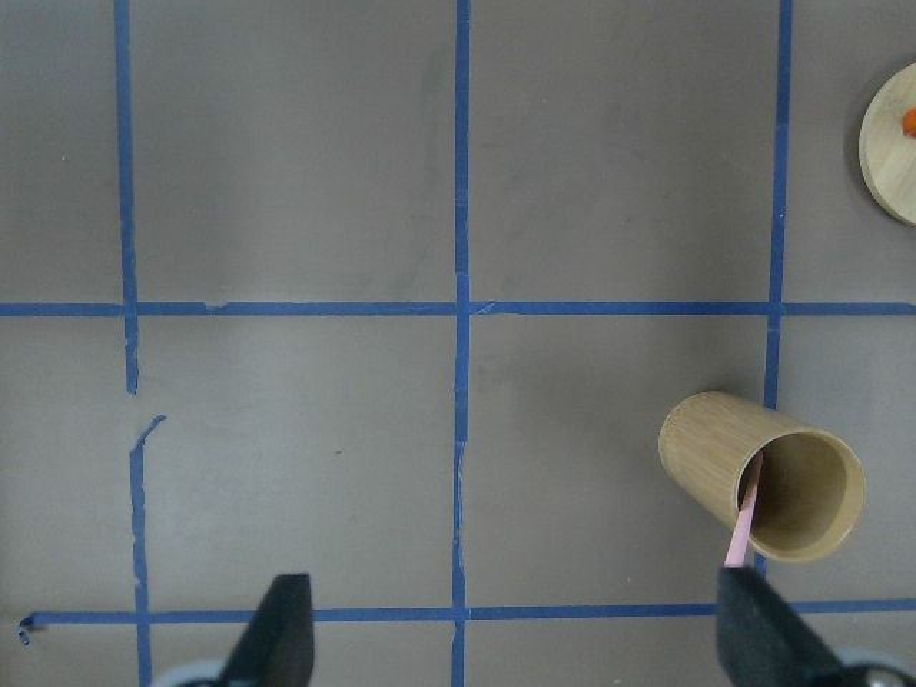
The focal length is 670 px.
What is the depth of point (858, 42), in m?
0.482
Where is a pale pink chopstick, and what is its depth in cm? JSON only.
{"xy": [736, 554], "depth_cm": 33.5}
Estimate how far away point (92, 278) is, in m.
0.482
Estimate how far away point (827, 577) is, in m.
0.522
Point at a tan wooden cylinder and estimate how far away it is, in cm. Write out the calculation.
Pixel: (812, 478)
Endpoints: (682, 402), (847, 533)
Size in the image = sqrt((847 - 682)^2 + (533 - 402)^2) = 211 px
Physical size: about 13.9 cm
Distance from the camera = focal length * physical size / size in the image = 670 * 13.9 / 211 = 44.1 cm
